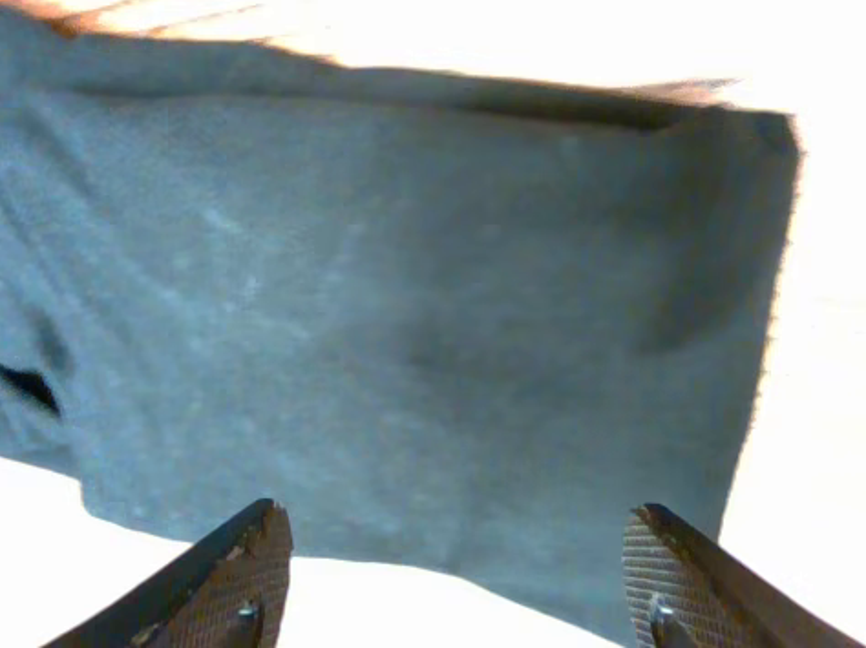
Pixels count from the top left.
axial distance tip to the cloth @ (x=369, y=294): 0.066 m
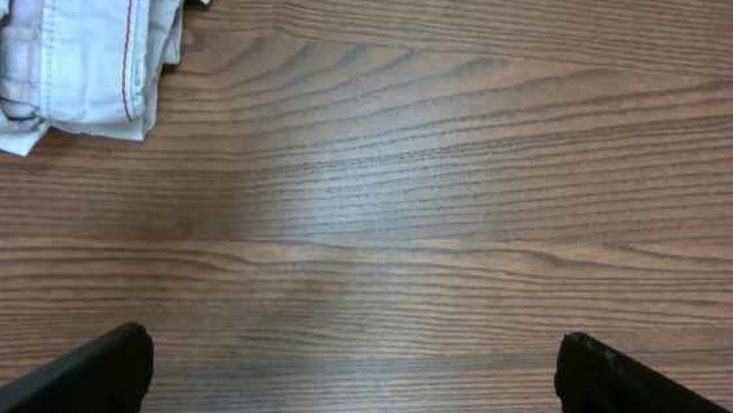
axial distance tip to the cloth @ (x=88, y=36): 0.110 m
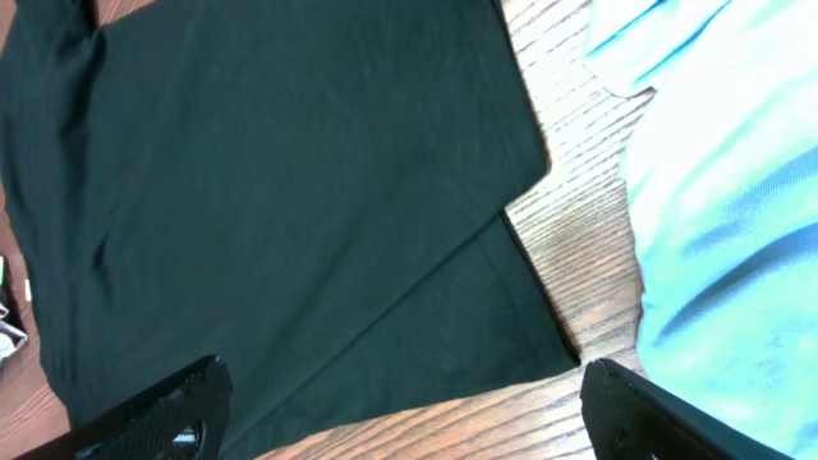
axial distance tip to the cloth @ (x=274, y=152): 0.220 m
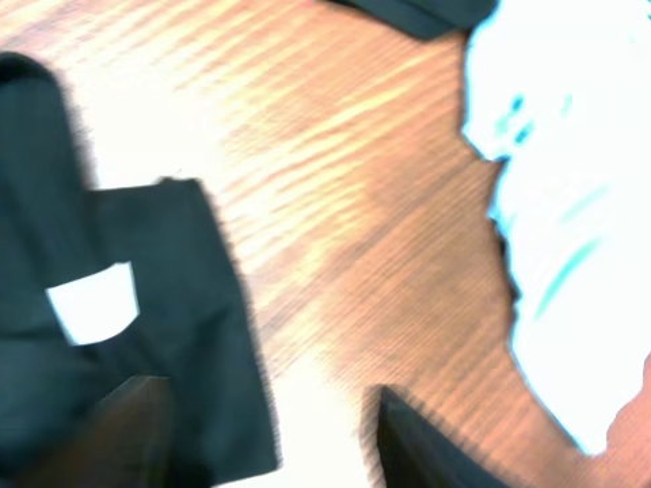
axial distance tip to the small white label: 0.079 m
